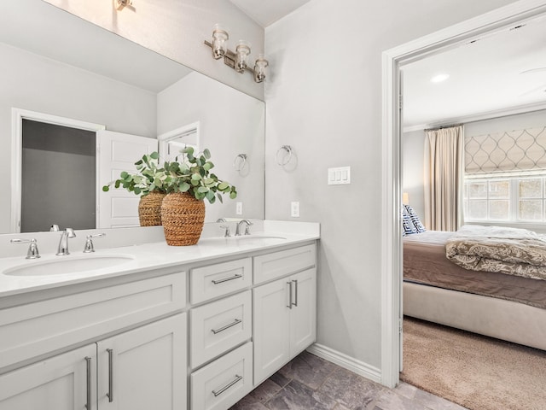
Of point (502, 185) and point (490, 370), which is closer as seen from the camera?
point (490, 370)

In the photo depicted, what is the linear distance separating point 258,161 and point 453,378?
6.11 feet

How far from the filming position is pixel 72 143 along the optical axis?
1.30m

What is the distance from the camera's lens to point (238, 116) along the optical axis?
6.69 feet

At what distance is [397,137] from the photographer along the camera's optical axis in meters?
1.56

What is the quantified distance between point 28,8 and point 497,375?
3034mm

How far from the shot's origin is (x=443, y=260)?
2285 millimetres

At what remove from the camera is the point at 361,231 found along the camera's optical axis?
1662 mm

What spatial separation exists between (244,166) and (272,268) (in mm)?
895

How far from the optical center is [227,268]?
1.23 meters

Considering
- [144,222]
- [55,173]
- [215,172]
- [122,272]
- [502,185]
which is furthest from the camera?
[502,185]

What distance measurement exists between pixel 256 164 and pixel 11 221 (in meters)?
1.43

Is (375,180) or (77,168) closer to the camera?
(77,168)

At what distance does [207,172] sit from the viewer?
155 centimetres

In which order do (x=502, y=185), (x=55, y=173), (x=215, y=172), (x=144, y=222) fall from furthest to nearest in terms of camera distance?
(x=502, y=185), (x=215, y=172), (x=144, y=222), (x=55, y=173)

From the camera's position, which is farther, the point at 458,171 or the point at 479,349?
the point at 458,171

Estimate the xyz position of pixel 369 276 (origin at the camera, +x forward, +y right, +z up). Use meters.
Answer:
(1.63, 0.57, -0.42)

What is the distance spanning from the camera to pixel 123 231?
4.67ft

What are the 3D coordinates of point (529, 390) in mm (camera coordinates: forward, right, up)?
(1516, 1408, -1019)

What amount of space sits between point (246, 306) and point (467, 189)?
4.87 m

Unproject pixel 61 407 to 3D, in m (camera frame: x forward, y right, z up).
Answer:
(0.79, -0.61, -0.58)

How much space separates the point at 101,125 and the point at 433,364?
2.38 metres

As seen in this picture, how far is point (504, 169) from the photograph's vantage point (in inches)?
167
